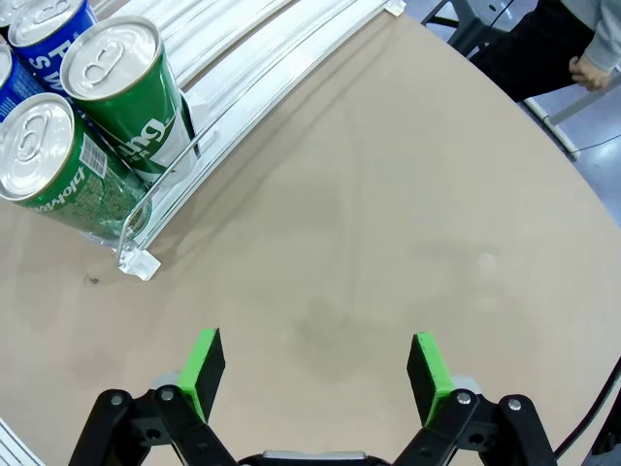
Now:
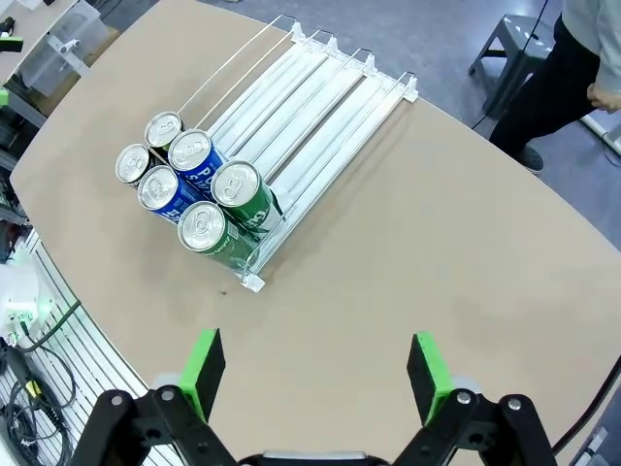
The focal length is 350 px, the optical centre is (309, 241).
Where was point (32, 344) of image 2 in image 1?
out of view
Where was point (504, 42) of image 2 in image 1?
[458, 8]
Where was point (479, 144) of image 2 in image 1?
[481, 81]
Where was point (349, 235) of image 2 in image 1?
[304, 186]
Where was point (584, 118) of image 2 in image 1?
[529, 99]
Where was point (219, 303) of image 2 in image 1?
[87, 297]
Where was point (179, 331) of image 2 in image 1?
[33, 342]
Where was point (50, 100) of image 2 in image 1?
out of view
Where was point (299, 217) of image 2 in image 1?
[221, 154]
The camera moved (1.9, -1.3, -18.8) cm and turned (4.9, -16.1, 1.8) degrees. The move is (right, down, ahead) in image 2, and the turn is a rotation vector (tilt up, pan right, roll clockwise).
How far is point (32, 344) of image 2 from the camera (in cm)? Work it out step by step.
In image 1: out of view, so can't triangulate
Depth ≈ 60.3 cm
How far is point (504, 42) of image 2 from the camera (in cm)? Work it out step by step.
In image 1: (458, 8)
Lens distortion: too large to triangulate
Depth ≈ 110.9 cm
